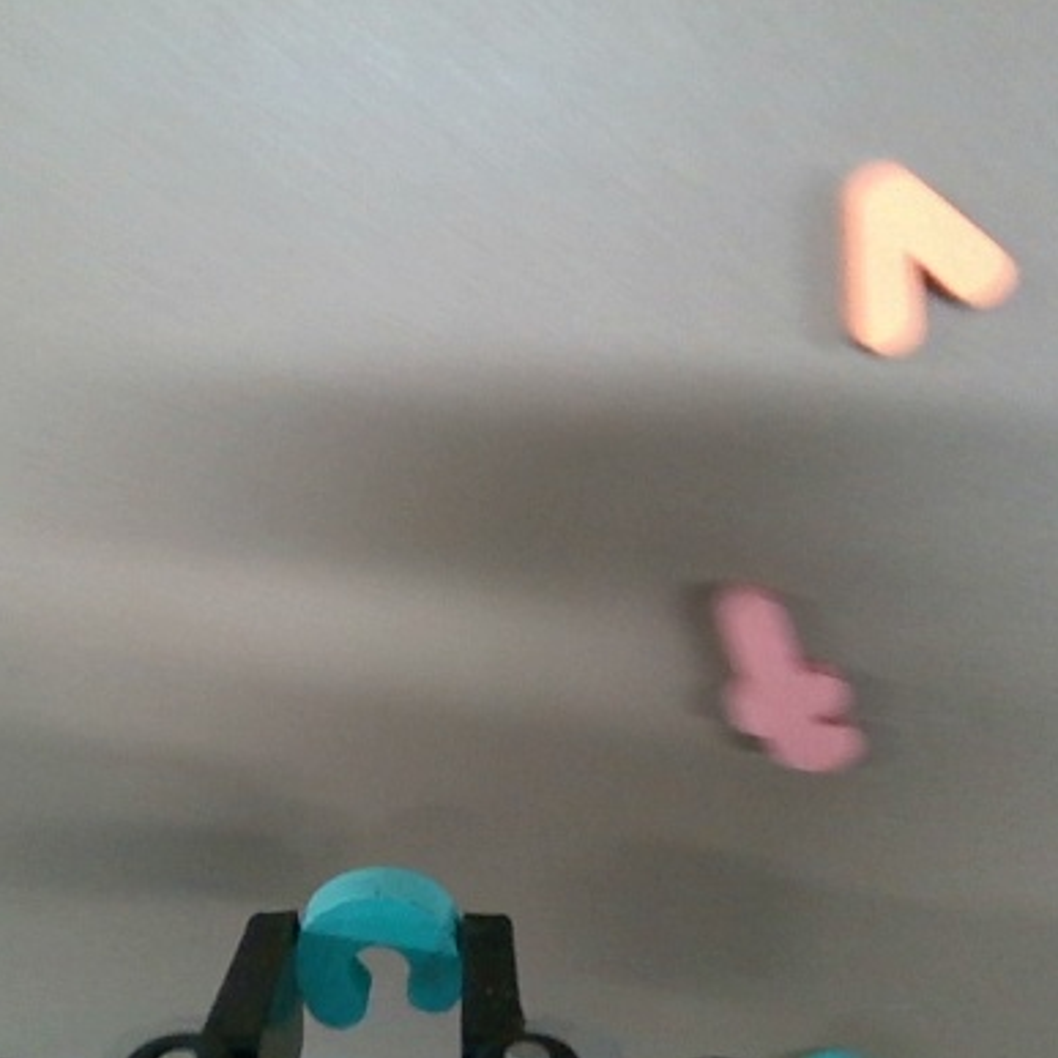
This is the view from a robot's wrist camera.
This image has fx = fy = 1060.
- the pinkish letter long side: 0.03 m
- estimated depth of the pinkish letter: 0.17 m
